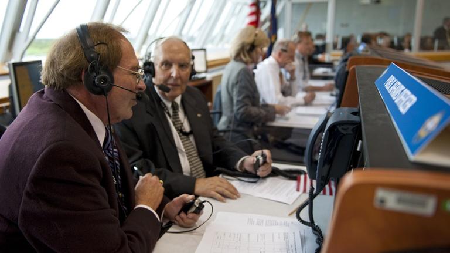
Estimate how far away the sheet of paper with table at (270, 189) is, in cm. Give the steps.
Edge pixels: (229, 180), (298, 197)
True size ~ 29.8 cm
Size in the image = sqrt((298 - 229)**2 + (197 - 180)**2) = 71 px
Focal length ~ 350 px
Distance from the camera = focal length * true size / size in the image = 350 * 29.8 / 71 = 146.9 cm
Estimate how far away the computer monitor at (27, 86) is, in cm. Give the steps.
Edge pixels: (10, 62), (16, 115)
True size ~ 27.0 cm
Size in the image = sqrt((16 - 10)**2 + (115 - 62)**2) = 53 px
Distance from the camera = focal length * true size / size in the image = 350 * 27.0 / 53 = 178.3 cm
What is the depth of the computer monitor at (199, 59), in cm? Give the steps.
Edge pixels: (199, 48), (201, 72)
True size ~ 29.6 cm
Size in the image = sqrt((201 - 199)**2 + (72 - 48)**2) = 24 px
Distance from the camera = focal length * true size / size in the image = 350 * 29.6 / 24 = 431.7 cm
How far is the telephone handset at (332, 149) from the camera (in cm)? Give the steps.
Edge pixels: (336, 108), (336, 182)
True size ~ 18.7 cm
Size in the image = 182 - 108 = 74 px
Distance from the camera = focal length * true size / size in the image = 350 * 18.7 / 74 = 88.4 cm
